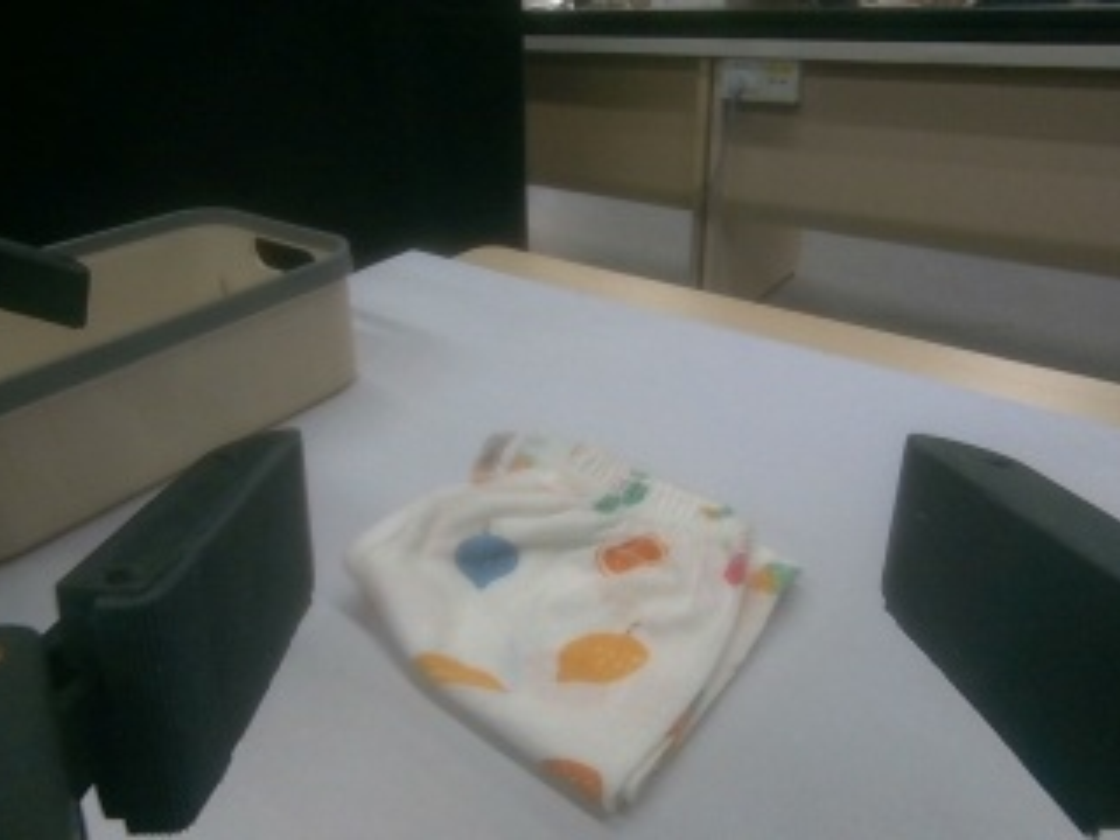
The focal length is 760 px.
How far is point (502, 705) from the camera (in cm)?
26.3
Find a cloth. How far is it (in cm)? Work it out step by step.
Position in the image: (572, 586)
Edge pixels: (437, 493), (712, 699)
Size in pixels = √((712 − 437)² + (699 − 493)²) = 344 px
Actual size ≈ 14.5 cm
Distance from the camera = focal length × actual size ÷ size in pixels = 760 × 14.5 ÷ 344 = 32.0 cm
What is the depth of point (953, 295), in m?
2.181
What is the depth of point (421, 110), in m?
1.270
